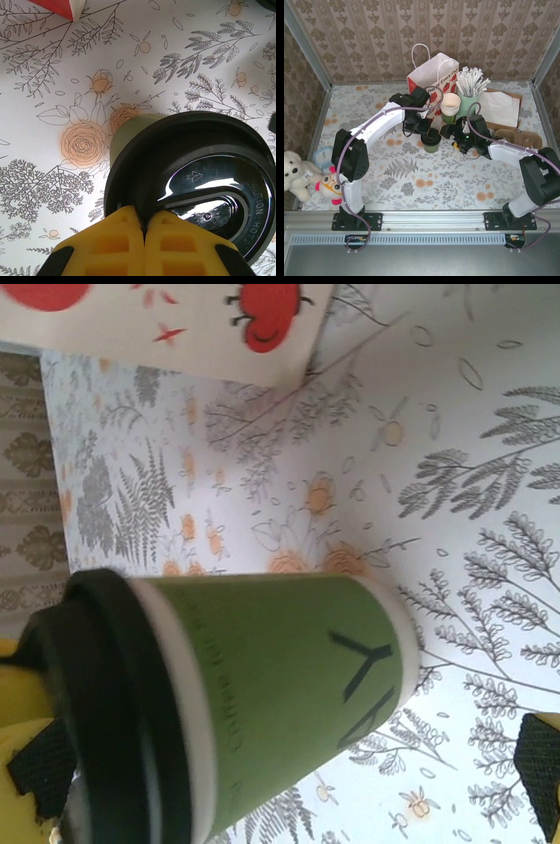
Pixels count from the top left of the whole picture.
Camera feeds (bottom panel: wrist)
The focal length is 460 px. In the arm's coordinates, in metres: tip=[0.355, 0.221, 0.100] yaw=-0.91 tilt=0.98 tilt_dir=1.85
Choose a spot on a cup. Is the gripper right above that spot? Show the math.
Cup: pixel (263, 682)
Spot straight below the gripper: (513, 652)
Error right in the picture ≈ -0.024 m
Error up in the picture ≈ 0.002 m
Picture right, in the arm's axes = (cos(yaw), sin(yaw)) = (cos(-0.91), sin(-0.91)) = (0.614, -0.790)
Picture up, in the arm's axes = (-sin(yaw), cos(yaw)) = (0.790, 0.614)
Move = error right * picture right + error up * picture up = -0.024 * (0.614, -0.790) + 0.002 * (0.790, 0.614) = (-0.013, 0.020) m
Goal = tip + move = (0.355, 0.221) + (-0.013, 0.020) = (0.342, 0.241) m
Length of the move = sqrt((-0.013)^2 + 0.020^2) = 0.024 m
Lined up (within 0.02 m)? 0.024 >= 0.02, so no
